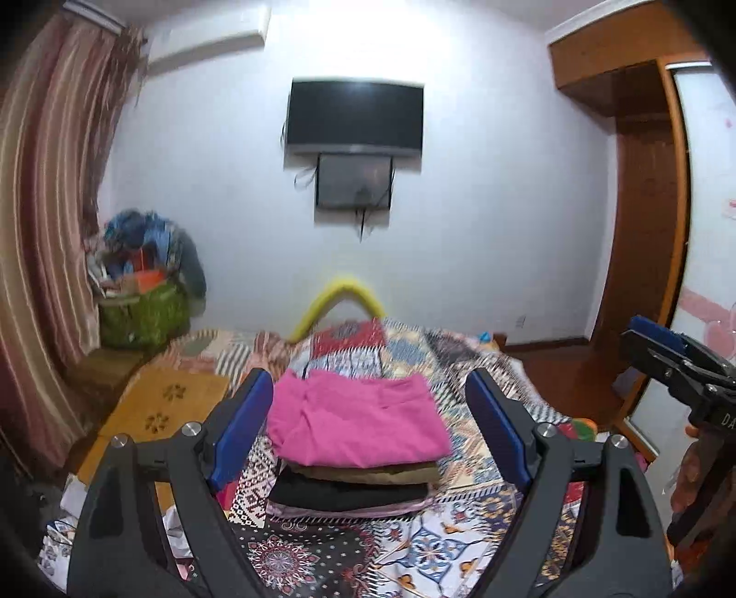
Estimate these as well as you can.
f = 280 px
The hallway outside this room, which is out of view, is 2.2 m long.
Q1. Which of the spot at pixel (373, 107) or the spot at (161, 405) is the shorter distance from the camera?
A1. the spot at (161, 405)

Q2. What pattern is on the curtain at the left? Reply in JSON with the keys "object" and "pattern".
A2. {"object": "curtain", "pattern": "vertical stripes"}

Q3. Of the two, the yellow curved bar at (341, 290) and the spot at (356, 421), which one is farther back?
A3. the yellow curved bar

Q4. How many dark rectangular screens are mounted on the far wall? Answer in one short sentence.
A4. There are two dark screens on the wall.

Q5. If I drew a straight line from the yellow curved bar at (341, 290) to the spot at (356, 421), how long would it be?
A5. 1.25 m

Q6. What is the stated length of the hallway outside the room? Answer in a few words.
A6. 2.2 m

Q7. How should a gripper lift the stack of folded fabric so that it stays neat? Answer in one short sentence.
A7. Support it from underneath and keep it level so the layers don't slide or unfold.

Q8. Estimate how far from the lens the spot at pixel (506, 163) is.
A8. 1.49 m

